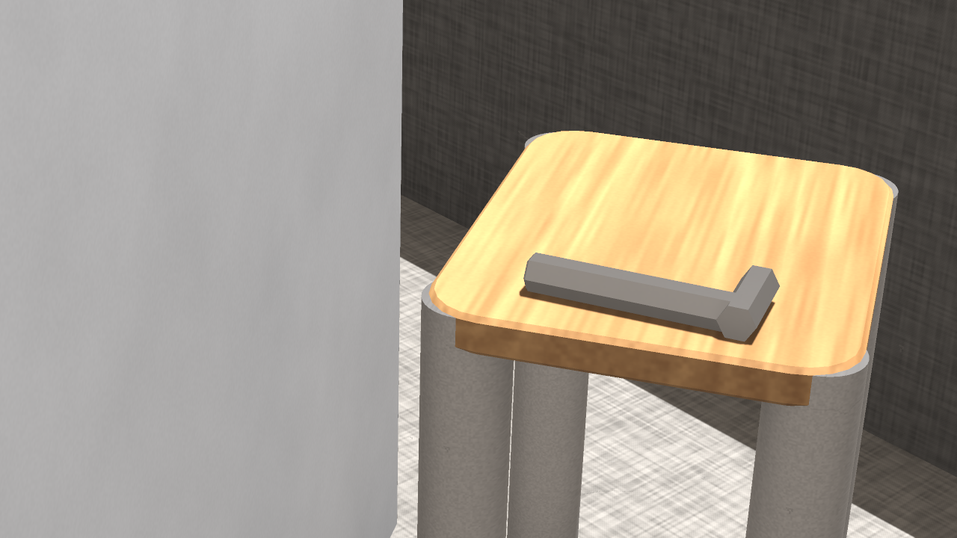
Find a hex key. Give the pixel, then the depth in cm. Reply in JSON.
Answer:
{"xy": [656, 294], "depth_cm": 31.6}

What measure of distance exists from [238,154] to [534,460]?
138 millimetres

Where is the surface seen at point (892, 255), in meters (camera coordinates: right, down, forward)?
(0.118, -0.004, 0.499)

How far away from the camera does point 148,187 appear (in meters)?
0.275

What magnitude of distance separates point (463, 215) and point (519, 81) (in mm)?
66

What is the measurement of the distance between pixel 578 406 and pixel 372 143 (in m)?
0.079

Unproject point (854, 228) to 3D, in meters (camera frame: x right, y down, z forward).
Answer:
(0.076, -0.008, 0.357)

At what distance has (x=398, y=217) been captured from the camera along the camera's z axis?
43.2 centimetres

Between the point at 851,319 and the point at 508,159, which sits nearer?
the point at 851,319

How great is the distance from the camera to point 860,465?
0.507 metres

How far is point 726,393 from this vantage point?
30.9cm

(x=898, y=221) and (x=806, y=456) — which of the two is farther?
(x=898, y=221)

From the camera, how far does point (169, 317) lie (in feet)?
0.954

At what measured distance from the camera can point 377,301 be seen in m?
0.423

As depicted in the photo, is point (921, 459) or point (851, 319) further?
point (921, 459)

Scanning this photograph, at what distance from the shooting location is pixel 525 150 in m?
0.388

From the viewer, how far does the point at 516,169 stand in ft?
1.240

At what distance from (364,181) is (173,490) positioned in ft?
0.372
